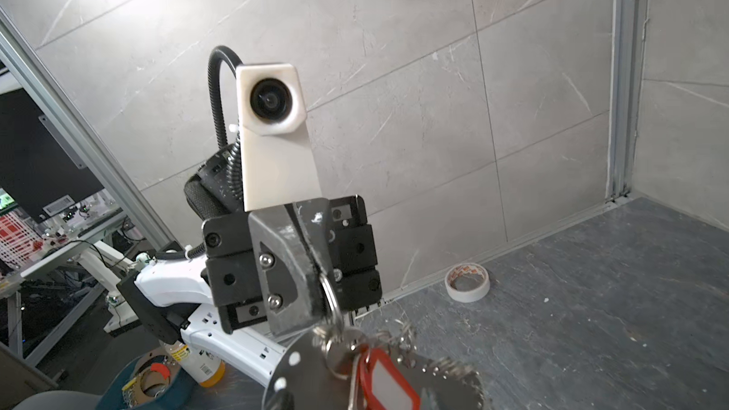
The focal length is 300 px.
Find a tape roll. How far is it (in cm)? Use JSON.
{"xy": [467, 282], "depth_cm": 67.3}
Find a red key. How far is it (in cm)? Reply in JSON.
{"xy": [389, 400], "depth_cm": 9.6}
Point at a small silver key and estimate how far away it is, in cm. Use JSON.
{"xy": [339, 355], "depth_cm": 10.2}
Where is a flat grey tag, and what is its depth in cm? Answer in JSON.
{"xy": [309, 388], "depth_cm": 10.1}
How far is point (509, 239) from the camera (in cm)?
79.9
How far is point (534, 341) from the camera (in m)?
0.521
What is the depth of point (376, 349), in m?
0.100
